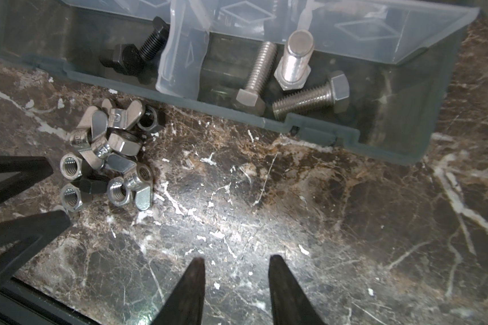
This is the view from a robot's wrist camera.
(1) Which way should the camera turn, left or right, for the black hex-headed metal bolt at column 157, row 40 to still be visible after whatever is at the centre of the current view has left the frame?
Solution: left
(2) Compared with the left side of the image, does the right side show more or less of the black nut at column 151, row 122?
Solution: less
(3) If the camera pans left, will the black hex-headed metal bolt at column 157, row 40 drift toward the middle of the frame?
Solution: yes
(4) Trimming the image upward from its lower edge, which of the black hex-headed metal bolt at column 157, row 40 or the black nut at column 151, row 122 is the first to be trimmed off?
Solution: the black nut
(5) To keep the black nut at column 151, row 122 in the shot while discarding one half, left or right, which half goes?
Solution: right
